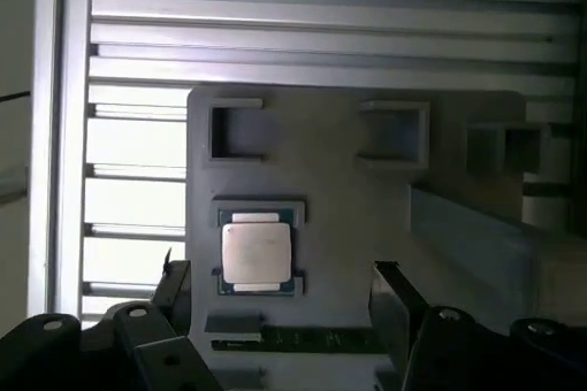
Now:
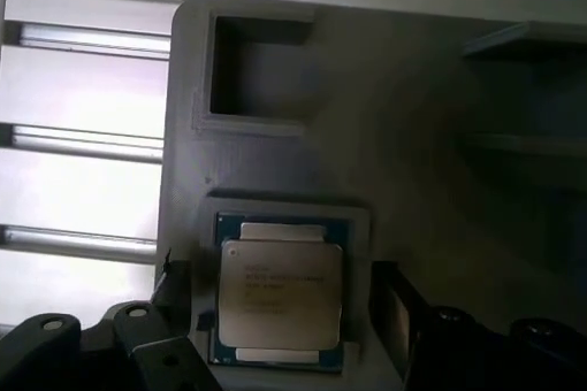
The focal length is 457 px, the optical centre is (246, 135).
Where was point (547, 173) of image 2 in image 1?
[409, 175]
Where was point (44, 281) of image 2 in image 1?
[119, 254]
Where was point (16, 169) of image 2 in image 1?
[99, 190]
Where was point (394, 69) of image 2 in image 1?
[316, 120]
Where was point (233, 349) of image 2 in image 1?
[232, 284]
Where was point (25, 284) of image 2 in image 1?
[108, 257]
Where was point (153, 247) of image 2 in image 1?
[183, 231]
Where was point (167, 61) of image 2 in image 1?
[185, 122]
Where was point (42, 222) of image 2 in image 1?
[116, 220]
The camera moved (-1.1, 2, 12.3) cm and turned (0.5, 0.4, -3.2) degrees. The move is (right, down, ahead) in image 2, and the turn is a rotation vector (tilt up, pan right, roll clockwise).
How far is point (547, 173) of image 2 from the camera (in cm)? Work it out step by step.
In image 1: (409, 175)
Lens distortion: small
With the camera's turn undone = (409, 175) rotated by (-0.5, -0.4, 3.2) degrees = (403, 188)
Shift in x = 403 - 547 = -144 px
Pixels from centre = 403 - 246 = 157 px
Depth = (focal length × move right - pixels from centre × move ahead) / shift = (457 × (-1.1) - 157 × 12.3) / (-144) = (-502.7 - 1931.1) / (-144) = -2433.8 / (-144) = 16.9 cm
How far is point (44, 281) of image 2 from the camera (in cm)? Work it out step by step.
In image 1: (119, 254)
Lens distortion: small
With the camera's turn undone = (119, 254) rotated by (-0.5, -0.4, 3.2) degrees = (109, 251)
Shift in x = 109 - 44 = 65 px
Pixels from centre = 109 - 246 = -137 px
Depth = (focal length × move right - pixels from centre × move ahead) / shift = (457 × (-1.1) - (-137) × 12.3) / 65 = (-502.7 - (-1685.1)) / 65 = 1182.4 / 65 = 18.2 cm
